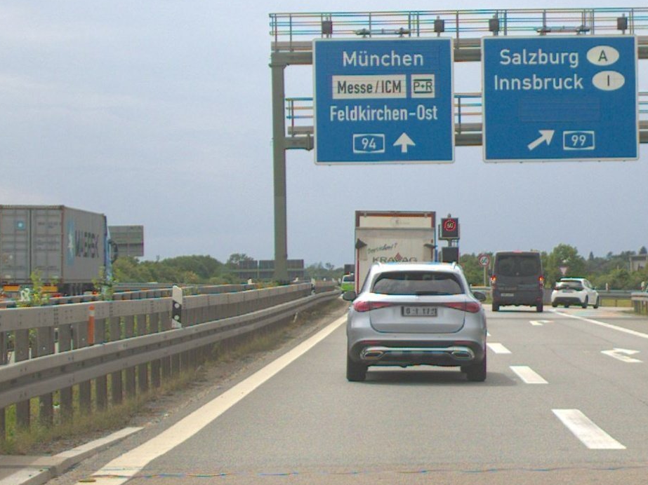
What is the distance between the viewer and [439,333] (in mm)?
30878

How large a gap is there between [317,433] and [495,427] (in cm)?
198

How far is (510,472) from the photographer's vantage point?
17.5 m

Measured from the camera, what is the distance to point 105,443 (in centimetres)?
1922

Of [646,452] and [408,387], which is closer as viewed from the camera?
[646,452]

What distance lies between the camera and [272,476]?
17071 millimetres

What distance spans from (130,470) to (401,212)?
4725cm

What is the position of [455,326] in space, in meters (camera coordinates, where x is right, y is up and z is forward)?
(1.69, -1.07, 30.95)

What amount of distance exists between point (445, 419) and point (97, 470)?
672cm

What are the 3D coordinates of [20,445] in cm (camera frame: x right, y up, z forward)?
(-230, -153, 1834)

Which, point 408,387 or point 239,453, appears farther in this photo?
point 408,387

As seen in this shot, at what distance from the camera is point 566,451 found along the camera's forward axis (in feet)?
64.0

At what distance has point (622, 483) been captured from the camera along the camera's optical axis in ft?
54.0

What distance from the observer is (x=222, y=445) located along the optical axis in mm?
20093

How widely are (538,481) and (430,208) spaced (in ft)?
158

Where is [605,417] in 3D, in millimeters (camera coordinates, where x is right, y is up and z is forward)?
(2857, -1769, 24299)

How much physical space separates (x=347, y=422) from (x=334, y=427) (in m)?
0.78

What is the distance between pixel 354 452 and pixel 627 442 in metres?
2.61

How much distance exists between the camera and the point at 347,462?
718 inches

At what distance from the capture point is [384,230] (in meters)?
64.6
